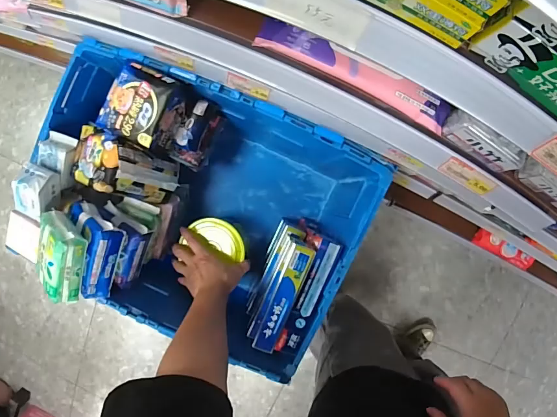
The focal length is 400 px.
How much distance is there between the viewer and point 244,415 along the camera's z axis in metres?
1.53

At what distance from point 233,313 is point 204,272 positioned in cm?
16.2

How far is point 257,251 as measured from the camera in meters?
0.91

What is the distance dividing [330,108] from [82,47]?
474 mm

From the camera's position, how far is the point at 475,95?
25.0cm

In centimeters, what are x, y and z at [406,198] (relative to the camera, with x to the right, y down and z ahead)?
(40.1, -3.6, 121.4)

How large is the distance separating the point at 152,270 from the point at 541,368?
1794mm

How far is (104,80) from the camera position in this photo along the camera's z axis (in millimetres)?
702

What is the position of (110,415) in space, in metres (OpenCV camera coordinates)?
(-0.181, 0.215, 0.352)

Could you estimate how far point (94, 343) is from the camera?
1486mm

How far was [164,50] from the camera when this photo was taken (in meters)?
0.58

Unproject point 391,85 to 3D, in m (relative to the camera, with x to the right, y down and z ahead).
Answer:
(0.113, -0.126, 0.378)

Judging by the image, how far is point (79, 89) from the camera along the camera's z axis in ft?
2.17

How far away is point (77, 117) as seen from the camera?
67.2cm

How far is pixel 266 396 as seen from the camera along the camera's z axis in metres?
1.49
